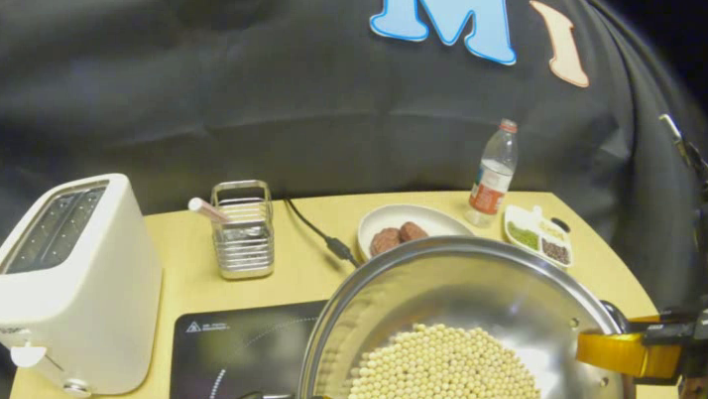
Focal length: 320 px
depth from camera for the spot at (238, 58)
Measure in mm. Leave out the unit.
416

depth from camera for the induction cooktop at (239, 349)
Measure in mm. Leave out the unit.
236

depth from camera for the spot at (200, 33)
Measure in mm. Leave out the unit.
369

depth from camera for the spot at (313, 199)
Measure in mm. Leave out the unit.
587

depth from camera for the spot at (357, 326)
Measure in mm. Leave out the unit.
205

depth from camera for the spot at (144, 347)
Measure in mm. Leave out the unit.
237

